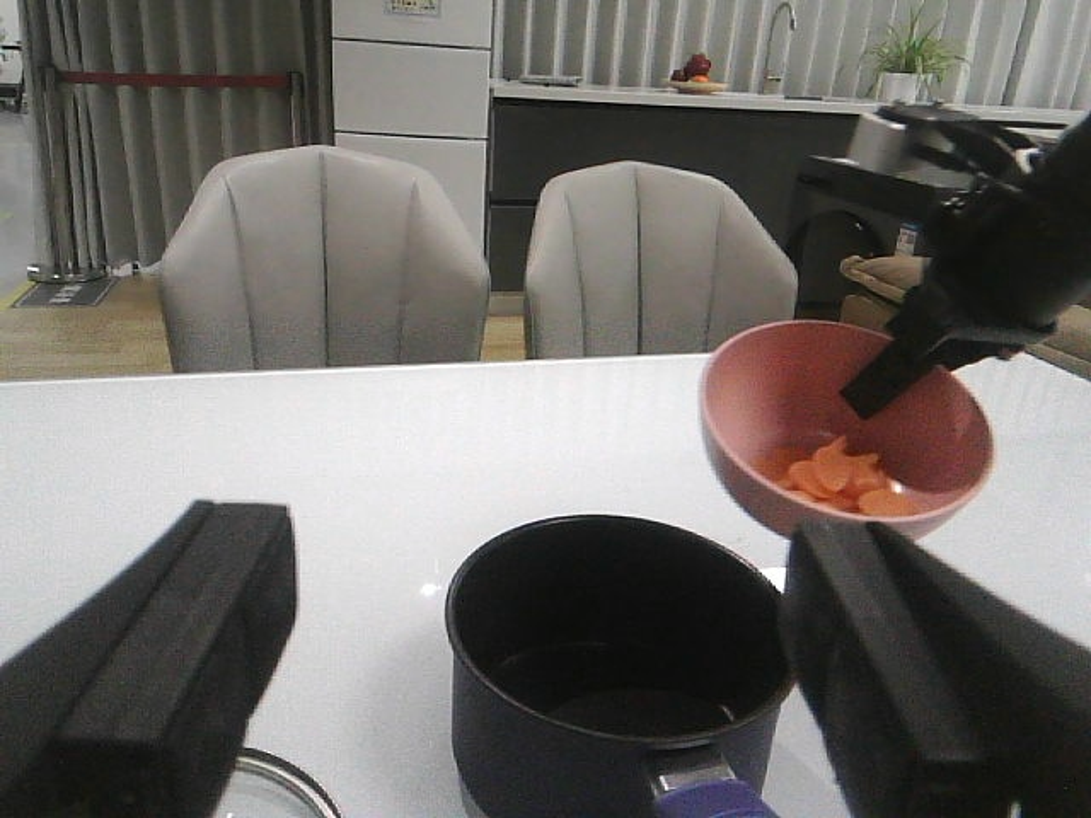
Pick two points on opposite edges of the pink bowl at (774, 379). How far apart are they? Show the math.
Physical span ≈ 12.9 cm
Opposite edges: (704, 428), (987, 428)
Apparent span = 987 - 704 = 283 px
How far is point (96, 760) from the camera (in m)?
0.071
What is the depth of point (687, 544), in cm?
46.6
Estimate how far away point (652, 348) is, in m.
1.483
